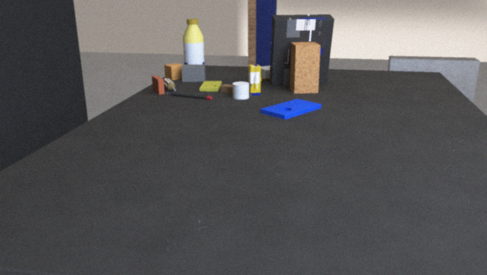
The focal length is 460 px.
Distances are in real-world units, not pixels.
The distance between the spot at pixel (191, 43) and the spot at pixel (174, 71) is 9.0 cm.
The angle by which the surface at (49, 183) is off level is 0°.
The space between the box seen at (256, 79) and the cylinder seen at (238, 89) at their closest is 0.6 cm.
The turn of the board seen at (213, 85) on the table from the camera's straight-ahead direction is 4°.
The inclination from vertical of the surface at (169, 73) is 0°.
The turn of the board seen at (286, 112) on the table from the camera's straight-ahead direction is 46°.
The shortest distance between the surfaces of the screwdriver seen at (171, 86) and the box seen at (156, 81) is 1.5 cm.
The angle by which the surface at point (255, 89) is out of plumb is 0°.
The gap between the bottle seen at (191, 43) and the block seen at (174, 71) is 2.5 cm.
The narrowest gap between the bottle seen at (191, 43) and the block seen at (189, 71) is 3.5 cm.
